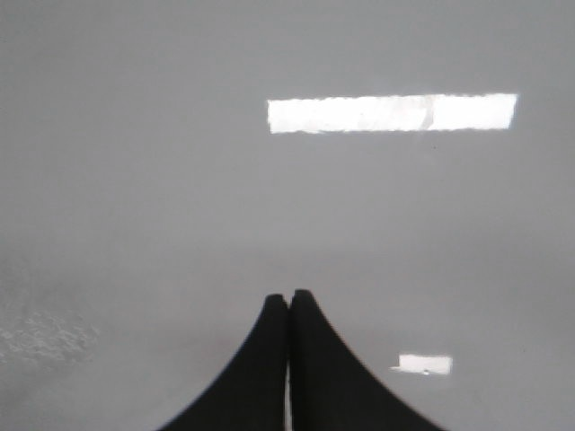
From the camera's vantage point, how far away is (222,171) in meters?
0.345

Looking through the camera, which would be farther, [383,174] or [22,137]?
[22,137]

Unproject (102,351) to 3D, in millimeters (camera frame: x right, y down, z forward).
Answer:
(-140, 108, 330)

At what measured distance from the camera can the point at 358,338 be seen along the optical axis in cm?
31.1

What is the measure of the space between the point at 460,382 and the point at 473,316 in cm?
4.5

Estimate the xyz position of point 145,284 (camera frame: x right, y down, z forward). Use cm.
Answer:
(-11.0, 5.9, 33.5)

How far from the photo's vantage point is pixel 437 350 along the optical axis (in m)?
0.303

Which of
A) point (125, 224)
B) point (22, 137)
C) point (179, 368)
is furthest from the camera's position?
point (22, 137)

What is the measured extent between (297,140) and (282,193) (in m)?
0.044

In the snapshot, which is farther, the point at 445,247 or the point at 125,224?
the point at 125,224

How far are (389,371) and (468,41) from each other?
0.253 meters

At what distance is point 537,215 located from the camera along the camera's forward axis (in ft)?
1.027

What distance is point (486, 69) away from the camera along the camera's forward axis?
1.103 feet

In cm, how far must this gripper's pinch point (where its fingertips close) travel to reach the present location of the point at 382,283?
21.0

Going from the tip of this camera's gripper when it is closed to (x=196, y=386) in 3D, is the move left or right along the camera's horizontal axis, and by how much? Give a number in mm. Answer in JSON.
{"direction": "left", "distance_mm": 69}

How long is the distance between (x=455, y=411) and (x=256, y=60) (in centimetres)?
29.7

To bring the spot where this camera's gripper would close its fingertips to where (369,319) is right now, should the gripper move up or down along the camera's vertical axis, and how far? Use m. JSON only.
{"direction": "down", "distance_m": 0.048}

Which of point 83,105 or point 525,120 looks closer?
point 525,120

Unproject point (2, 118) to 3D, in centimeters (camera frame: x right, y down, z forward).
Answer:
(-24.5, -7.5, 37.6)

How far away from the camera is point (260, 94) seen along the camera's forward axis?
353 millimetres

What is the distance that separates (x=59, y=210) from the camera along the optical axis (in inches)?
13.97

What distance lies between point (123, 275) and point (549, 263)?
30.9 cm

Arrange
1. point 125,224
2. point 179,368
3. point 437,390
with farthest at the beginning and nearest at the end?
point 125,224 → point 179,368 → point 437,390

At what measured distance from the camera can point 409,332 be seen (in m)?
0.307

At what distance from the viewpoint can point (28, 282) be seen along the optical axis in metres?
0.348

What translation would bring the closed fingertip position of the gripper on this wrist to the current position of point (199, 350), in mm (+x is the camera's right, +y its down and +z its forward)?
(-67, 73, 204)

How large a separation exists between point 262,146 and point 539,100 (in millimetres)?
209
